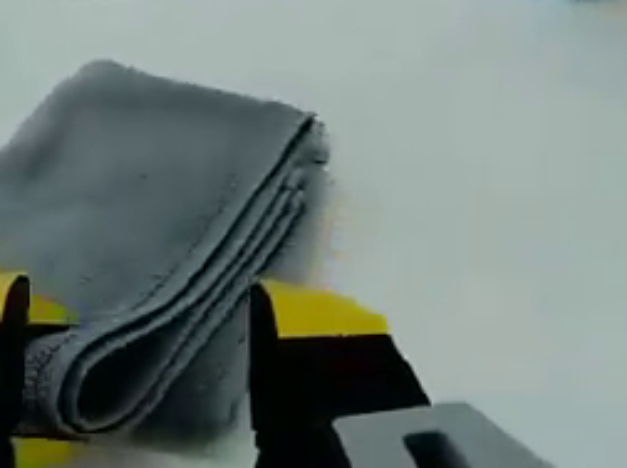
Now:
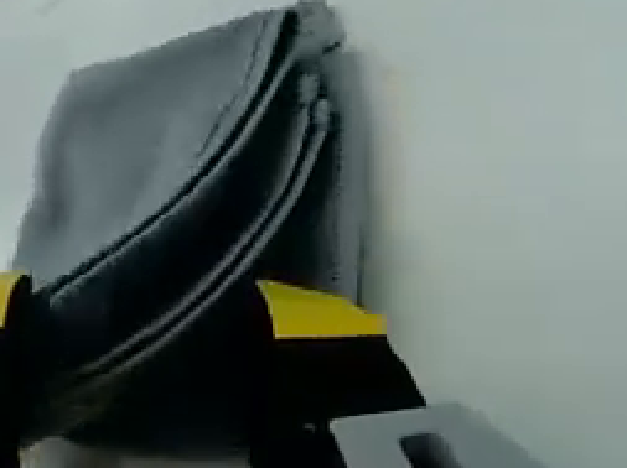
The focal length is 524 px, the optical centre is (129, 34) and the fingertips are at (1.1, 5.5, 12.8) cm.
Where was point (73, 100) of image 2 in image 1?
[91, 82]
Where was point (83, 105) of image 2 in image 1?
[99, 91]
